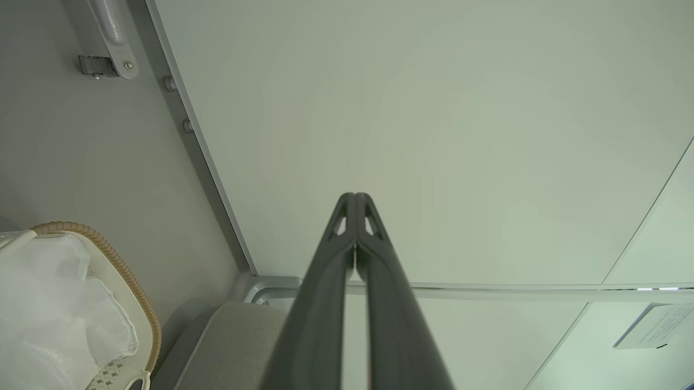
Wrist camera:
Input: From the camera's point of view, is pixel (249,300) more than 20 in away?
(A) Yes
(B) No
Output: A
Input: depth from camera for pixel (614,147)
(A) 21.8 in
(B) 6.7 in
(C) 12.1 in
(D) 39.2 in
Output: A
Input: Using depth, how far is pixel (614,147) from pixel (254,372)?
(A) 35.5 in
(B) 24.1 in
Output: A
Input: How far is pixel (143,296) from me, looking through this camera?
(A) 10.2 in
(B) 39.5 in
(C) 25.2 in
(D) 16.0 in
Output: D
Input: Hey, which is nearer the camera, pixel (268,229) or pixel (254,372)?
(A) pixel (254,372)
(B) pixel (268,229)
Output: A
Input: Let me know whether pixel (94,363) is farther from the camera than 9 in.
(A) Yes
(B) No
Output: A
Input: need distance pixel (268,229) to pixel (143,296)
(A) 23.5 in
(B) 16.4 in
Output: B
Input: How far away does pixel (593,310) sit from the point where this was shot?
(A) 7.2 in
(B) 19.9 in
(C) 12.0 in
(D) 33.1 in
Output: D
